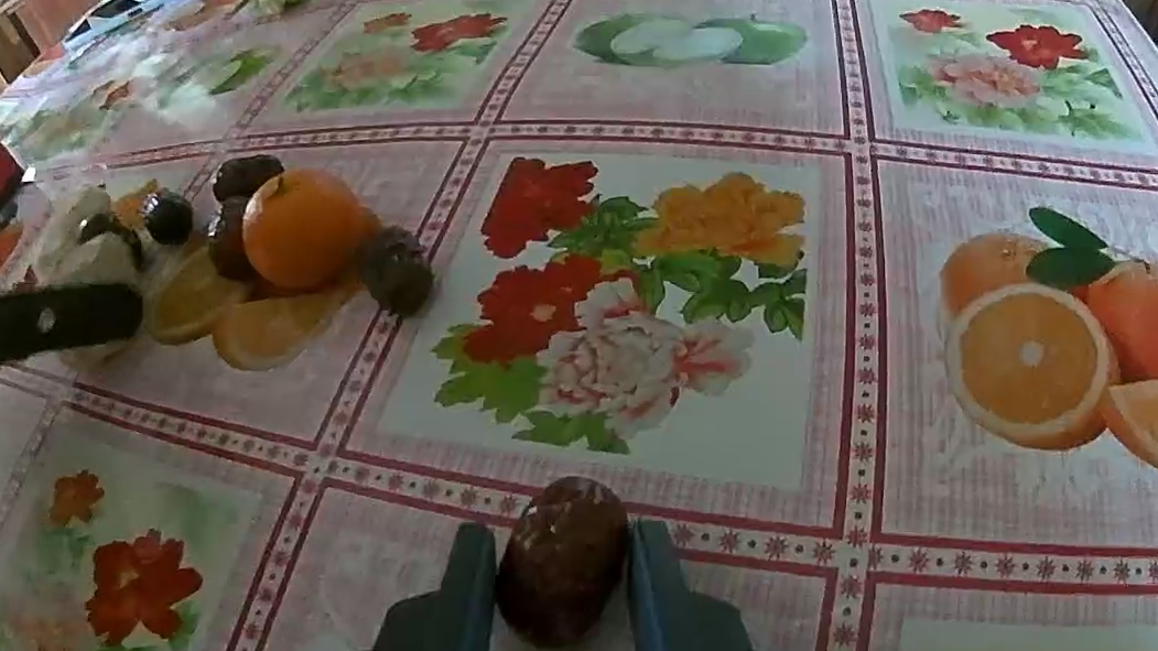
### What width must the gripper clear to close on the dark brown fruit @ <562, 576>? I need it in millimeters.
20

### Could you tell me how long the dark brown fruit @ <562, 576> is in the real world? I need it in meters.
0.031

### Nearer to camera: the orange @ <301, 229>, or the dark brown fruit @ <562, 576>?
dark brown fruit

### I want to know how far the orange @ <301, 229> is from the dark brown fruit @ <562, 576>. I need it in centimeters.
11.8

